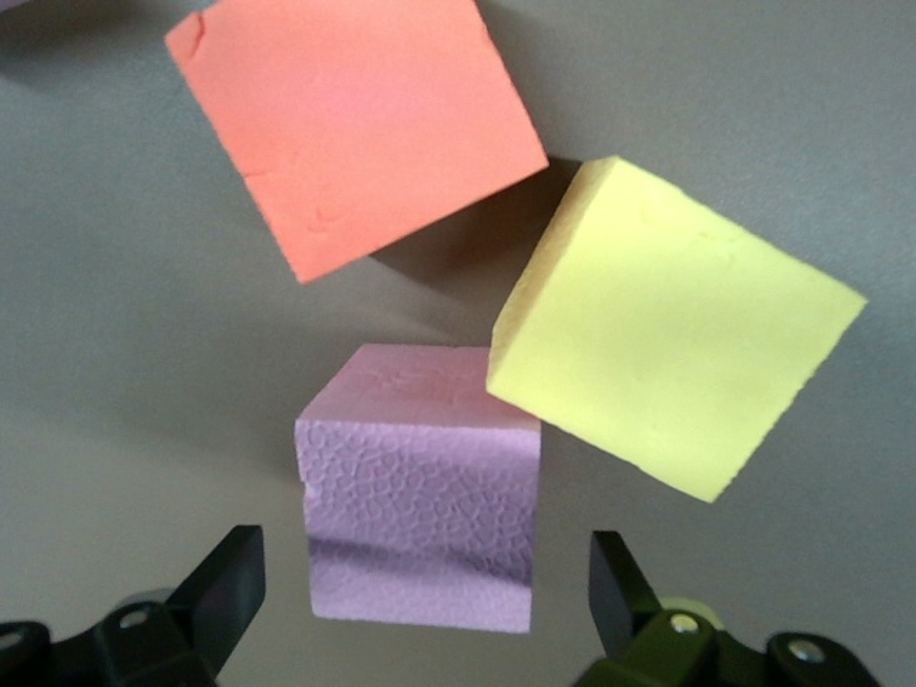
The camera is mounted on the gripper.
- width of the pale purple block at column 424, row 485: 5.8 cm
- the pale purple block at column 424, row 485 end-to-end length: 8.3 cm
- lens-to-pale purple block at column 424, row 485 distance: 13.6 cm
